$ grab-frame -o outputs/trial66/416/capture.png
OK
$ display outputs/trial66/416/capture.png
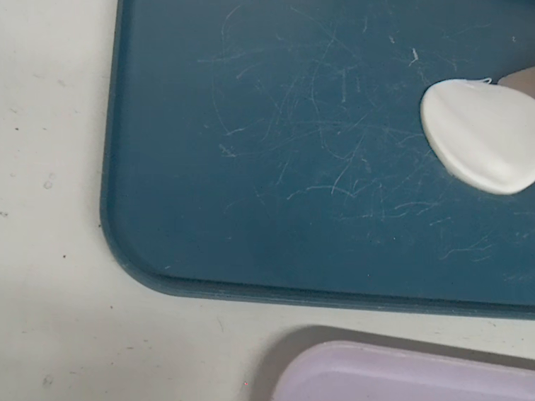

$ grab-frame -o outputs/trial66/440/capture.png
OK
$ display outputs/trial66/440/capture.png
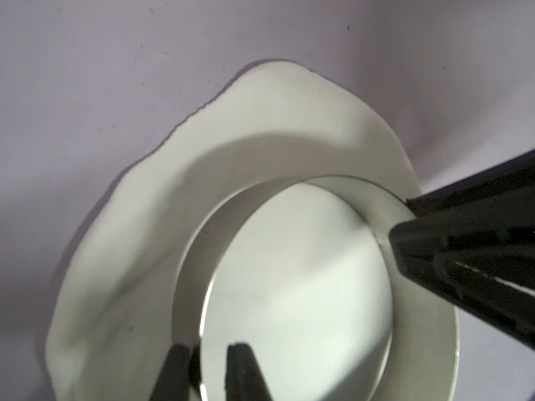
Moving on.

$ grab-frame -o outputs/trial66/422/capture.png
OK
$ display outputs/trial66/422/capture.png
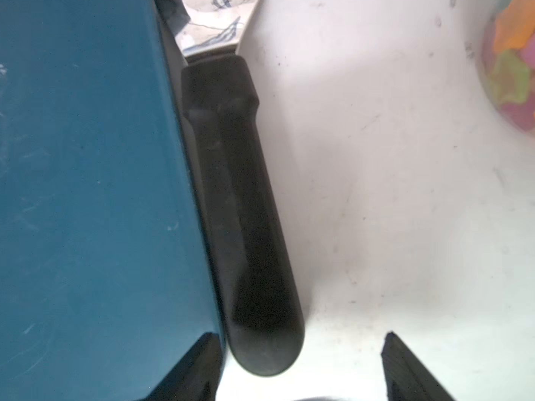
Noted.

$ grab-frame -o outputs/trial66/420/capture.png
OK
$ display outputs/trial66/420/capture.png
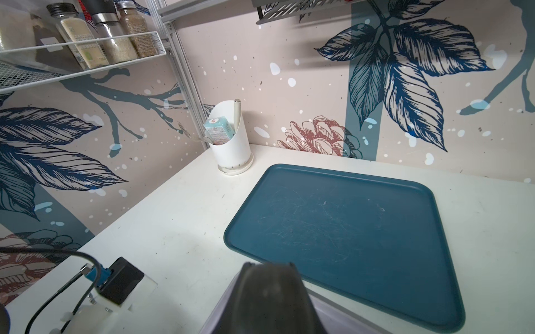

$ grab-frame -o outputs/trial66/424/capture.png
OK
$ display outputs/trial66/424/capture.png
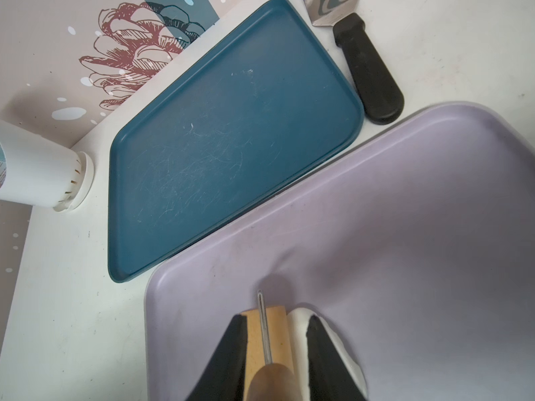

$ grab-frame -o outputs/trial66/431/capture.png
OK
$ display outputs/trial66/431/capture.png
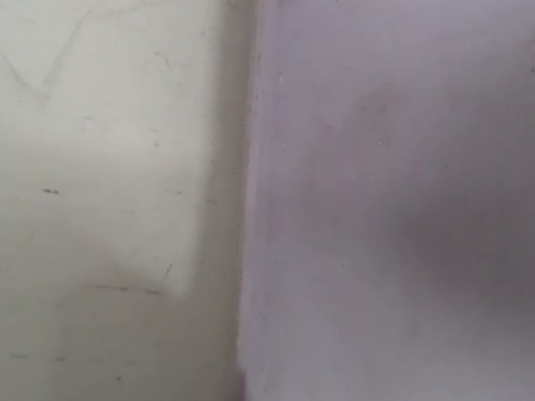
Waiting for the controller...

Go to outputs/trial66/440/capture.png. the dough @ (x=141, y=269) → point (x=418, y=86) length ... 13 cm
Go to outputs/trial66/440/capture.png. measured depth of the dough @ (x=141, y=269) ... 11 cm
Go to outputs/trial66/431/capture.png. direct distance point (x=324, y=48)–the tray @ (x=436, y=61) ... 3 cm
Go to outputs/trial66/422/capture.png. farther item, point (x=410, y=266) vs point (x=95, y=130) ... point (x=95, y=130)
